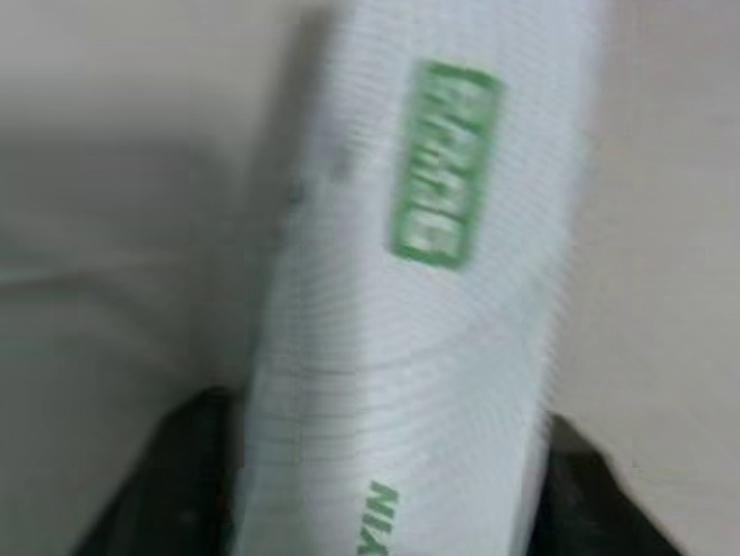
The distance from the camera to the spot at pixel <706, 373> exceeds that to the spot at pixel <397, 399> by 31 mm.
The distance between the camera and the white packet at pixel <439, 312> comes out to 74 mm.
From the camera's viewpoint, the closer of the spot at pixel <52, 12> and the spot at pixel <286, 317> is the spot at pixel <286, 317>.
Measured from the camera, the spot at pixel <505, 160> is 78 mm away.
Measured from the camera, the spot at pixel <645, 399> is 102 mm away.
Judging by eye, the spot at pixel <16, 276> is 89 mm from the camera.
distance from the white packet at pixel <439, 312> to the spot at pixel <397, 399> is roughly 10 mm
